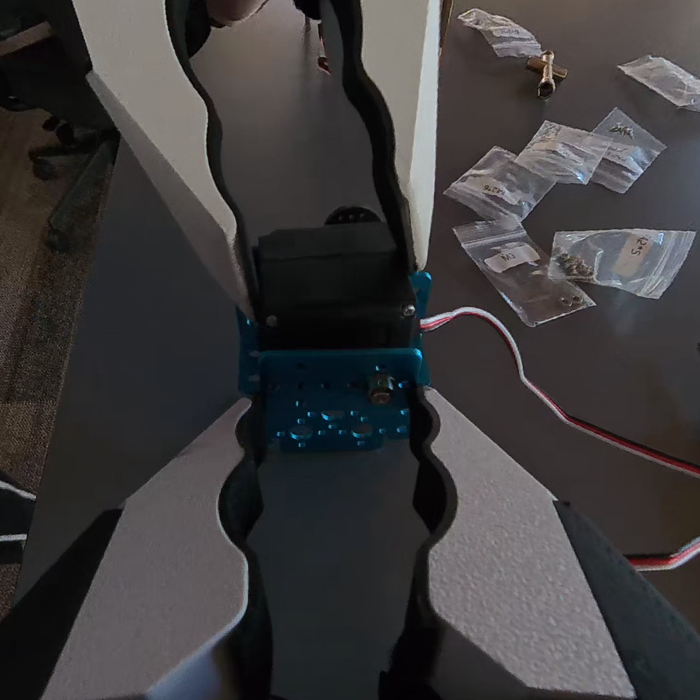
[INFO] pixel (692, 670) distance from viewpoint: 5.9 cm
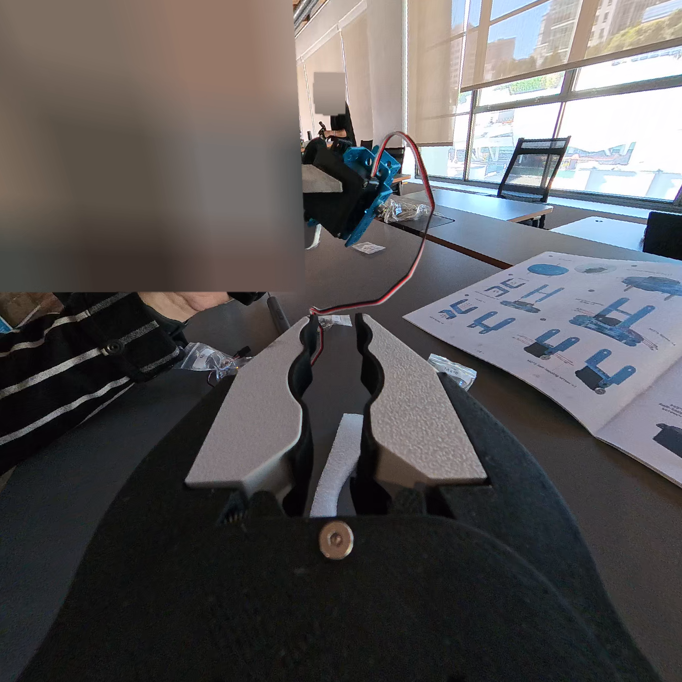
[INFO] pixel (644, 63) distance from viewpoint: 231.0 cm
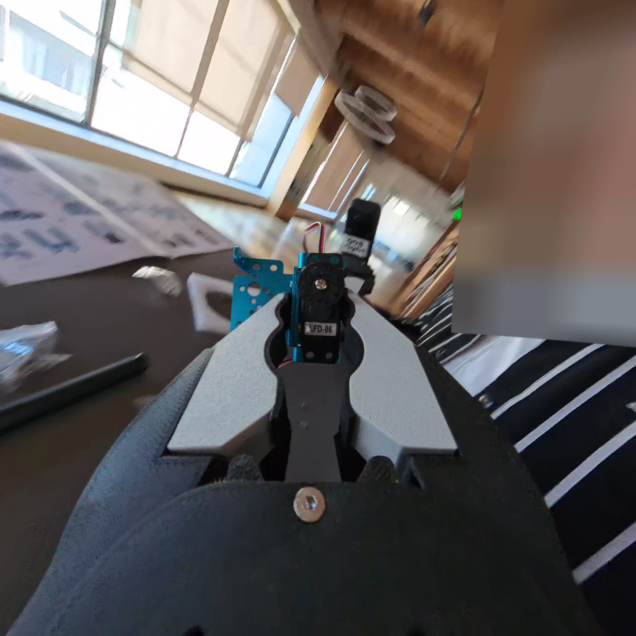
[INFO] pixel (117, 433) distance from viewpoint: 20.2 cm
